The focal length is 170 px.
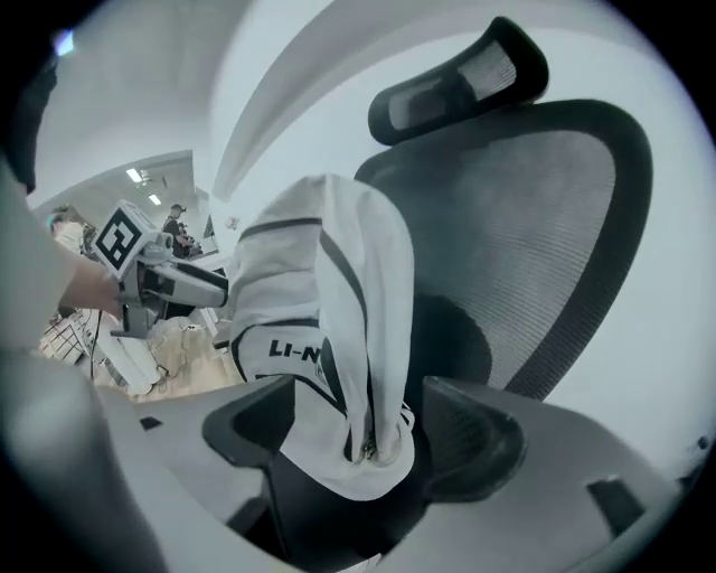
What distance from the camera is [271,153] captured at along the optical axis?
647mm

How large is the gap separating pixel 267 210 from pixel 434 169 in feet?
0.893

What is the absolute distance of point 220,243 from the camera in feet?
5.071

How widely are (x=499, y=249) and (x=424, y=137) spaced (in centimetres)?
24.4

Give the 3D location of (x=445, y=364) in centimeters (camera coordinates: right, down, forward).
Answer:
(13.8, 12.3, 23.7)

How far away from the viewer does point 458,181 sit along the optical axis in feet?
0.704

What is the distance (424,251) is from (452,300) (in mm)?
93

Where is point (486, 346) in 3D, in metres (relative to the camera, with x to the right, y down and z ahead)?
(0.173, 0.081, 0.192)

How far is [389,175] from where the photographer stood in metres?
0.318

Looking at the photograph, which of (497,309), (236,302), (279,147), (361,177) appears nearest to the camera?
(236,302)

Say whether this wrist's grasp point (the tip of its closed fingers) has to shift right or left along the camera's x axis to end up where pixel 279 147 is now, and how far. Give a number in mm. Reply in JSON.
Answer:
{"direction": "left", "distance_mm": 357}

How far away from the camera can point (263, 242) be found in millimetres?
142

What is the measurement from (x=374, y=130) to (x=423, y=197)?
0.704 feet

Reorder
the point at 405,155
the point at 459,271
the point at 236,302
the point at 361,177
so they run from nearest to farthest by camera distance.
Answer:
the point at 236,302
the point at 459,271
the point at 405,155
the point at 361,177

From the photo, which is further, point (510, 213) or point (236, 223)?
point (236, 223)

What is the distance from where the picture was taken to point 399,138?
28.0 centimetres

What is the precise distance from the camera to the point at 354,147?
0.396 metres

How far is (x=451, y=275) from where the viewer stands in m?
0.233

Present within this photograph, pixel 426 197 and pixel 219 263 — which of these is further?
pixel 219 263

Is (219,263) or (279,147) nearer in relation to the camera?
(279,147)

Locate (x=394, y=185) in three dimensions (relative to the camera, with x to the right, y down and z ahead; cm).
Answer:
(7.2, -20.9, 31.3)

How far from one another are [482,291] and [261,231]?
0.270m

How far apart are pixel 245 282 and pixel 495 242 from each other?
0.297m

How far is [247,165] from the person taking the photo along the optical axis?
83.4cm

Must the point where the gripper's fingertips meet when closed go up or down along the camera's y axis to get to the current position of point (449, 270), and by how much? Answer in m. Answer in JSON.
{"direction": "up", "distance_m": 0.078}

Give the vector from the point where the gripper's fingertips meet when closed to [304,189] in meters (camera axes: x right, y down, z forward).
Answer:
(-0.041, -0.138, 0.026)

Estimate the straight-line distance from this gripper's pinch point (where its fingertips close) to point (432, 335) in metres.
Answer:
0.199
